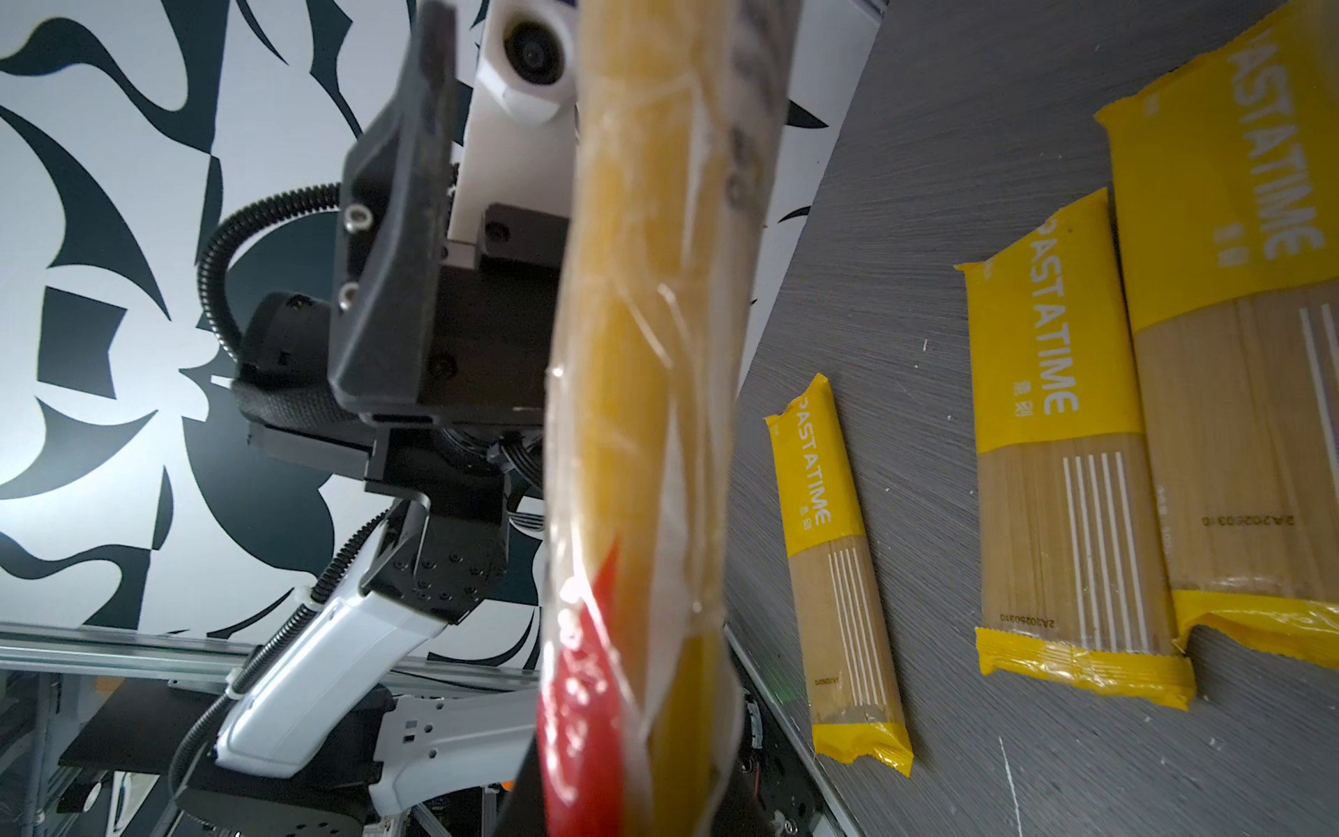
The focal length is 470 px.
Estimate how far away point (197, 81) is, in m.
0.448
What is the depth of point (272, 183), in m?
0.488
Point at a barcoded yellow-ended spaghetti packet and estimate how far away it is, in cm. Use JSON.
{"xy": [858, 719], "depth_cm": 34.7}
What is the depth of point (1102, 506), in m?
0.255
